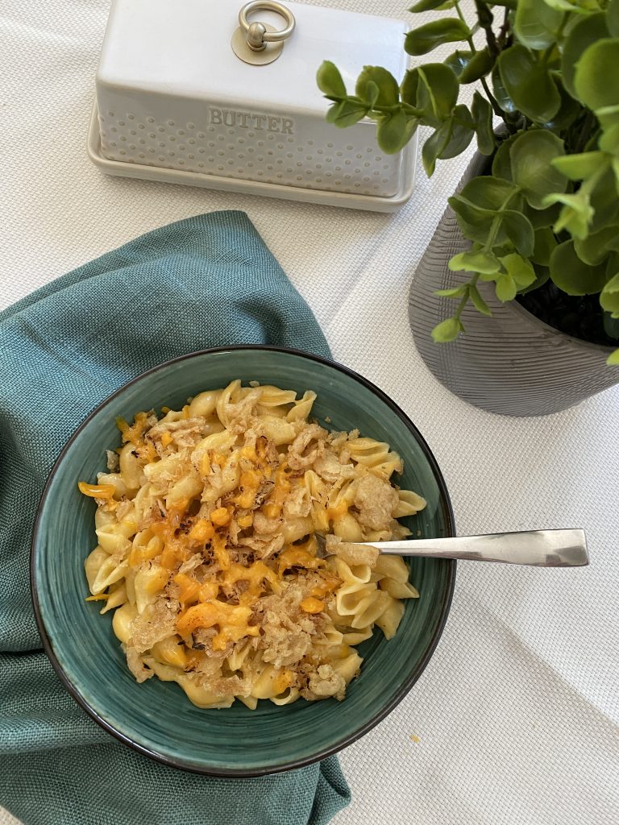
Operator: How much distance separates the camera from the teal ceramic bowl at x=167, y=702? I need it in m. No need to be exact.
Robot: Close to 0.45m.
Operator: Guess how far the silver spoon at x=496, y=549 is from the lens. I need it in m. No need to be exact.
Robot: Around 0.46m.
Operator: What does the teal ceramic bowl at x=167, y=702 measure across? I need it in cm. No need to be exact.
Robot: The teal ceramic bowl at x=167, y=702: about 18cm.
